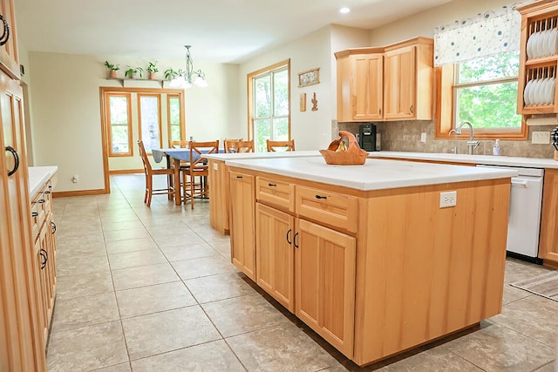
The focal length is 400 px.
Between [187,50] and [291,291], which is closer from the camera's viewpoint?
[291,291]

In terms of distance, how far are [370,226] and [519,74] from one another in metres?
2.83

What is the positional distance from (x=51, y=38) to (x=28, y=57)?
110 cm

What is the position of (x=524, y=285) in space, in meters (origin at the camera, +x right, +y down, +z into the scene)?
(1.74, 0.71, 2.83)

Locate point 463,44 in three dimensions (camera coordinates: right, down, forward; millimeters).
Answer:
(2007, -1538, 4336)

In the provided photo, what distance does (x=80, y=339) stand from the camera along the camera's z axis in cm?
213

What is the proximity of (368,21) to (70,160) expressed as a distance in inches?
218

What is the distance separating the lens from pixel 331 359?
1906 mm

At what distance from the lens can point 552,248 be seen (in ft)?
10.2

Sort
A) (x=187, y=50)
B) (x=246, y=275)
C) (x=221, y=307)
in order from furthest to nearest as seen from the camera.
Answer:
(x=187, y=50), (x=246, y=275), (x=221, y=307)

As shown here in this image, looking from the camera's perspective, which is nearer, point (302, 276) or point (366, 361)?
point (366, 361)

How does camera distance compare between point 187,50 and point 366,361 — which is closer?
point 366,361

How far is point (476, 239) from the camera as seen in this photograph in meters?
2.00

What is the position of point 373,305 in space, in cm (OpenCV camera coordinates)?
(40, 51, 170)

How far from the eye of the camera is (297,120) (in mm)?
6262

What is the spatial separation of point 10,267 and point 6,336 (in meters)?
0.19

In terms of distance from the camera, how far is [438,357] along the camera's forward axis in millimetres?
1907

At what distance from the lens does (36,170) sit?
2.68 meters

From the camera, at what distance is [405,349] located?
186 cm

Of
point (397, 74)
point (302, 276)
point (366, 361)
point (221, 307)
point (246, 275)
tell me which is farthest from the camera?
point (397, 74)

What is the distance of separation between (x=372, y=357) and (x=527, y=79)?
305cm

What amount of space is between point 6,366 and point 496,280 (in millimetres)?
2165

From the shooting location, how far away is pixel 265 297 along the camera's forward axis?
2.64 meters
